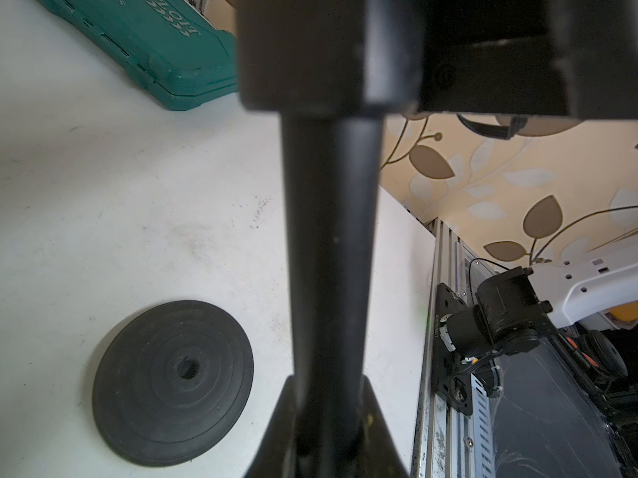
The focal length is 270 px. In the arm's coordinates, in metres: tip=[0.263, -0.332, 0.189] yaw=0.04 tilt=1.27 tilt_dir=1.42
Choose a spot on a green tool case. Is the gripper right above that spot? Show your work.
Green tool case: at (173, 52)
Going straight down, the gripper lands at: (209, 449)
Gap right in the image ≈ -0.168 m
Gap up in the image ≈ 0.362 m
Image right, in the arm's axes = (cos(yaw), sin(yaw)) = (cos(0.04), sin(0.04)) = (0.999, 0.040)
Image up, in the arm's axes = (-sin(yaw), cos(yaw)) = (-0.040, 0.999)
Move = gap right * image right + gap up * image up = -0.168 * (0.999, 0.040) + 0.362 * (-0.040, 0.999) = (-0.182, 0.355) m
Goal = tip + move = (0.263, -0.332) + (-0.182, 0.355) = (0.081, 0.023) m
Distance to move = sqrt((-0.182)^2 + 0.355^2) = 0.399 m
Lined up (within 0.02 m)? 0.399 >= 0.02, so no
